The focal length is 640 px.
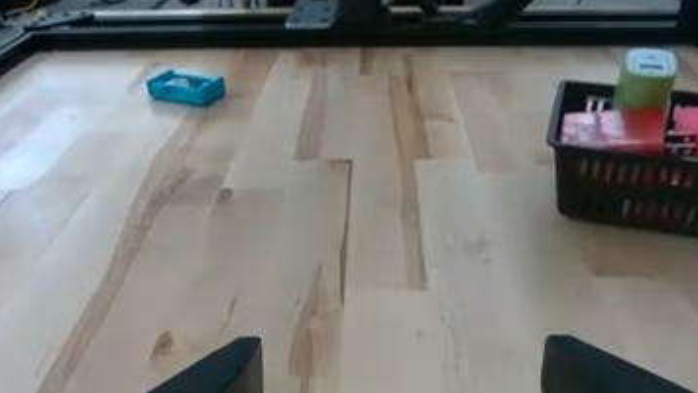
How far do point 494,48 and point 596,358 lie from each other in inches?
25.83

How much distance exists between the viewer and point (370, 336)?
30.2 centimetres

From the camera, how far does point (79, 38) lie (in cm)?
74.6

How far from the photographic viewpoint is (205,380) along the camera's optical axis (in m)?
0.084

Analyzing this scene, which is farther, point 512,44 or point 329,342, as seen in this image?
point 512,44

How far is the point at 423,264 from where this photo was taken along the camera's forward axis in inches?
13.91

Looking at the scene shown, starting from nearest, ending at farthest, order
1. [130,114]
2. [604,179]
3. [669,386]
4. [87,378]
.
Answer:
[669,386] < [87,378] < [604,179] < [130,114]

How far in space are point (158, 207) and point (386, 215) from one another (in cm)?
14.9

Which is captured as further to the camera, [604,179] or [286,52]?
[286,52]

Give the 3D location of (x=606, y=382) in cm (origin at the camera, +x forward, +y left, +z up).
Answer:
(8.4, -3.5, -2.5)

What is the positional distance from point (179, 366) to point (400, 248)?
143mm

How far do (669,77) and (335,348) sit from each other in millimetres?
243

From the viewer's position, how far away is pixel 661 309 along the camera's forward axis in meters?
0.315

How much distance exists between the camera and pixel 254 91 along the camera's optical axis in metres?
0.607

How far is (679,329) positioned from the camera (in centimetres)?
30.1

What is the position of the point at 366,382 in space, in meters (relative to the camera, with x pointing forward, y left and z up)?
(0.273, -0.008, -0.081)

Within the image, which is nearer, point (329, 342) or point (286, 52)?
point (329, 342)

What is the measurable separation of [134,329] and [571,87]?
0.320m

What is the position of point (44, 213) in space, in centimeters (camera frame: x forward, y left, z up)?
(41.5, 19.9, -1.1)

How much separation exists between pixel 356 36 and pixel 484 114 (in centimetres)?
23.6

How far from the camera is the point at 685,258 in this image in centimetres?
35.3

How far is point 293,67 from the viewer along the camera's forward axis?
2.176 ft

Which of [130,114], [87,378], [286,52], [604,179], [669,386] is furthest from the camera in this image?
[286,52]
